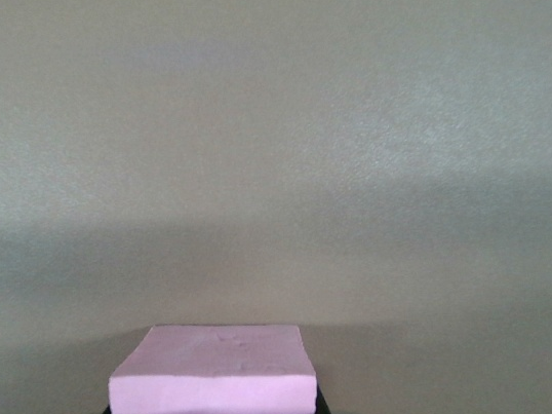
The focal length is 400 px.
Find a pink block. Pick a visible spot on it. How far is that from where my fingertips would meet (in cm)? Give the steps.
Where the fingertips would meet: pixel (222, 385), depth ≈ 16.4 cm
Pink block: pixel (212, 403), depth ≈ 11.2 cm
Forward = object depth - fingertip depth = 11.2 - 16.4 = -5.2 cm
Right of the fingertips ≈ 0.1 cm
Down from the fingertips ≈ -1.4 cm
Straight-line distance = √(forward² + right² + down²) = √((-5.2)² + 0.1² + (-1.4)²) = 5.4 cm
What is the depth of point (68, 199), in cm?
16.8
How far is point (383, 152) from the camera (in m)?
0.166
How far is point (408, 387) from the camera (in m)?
0.177
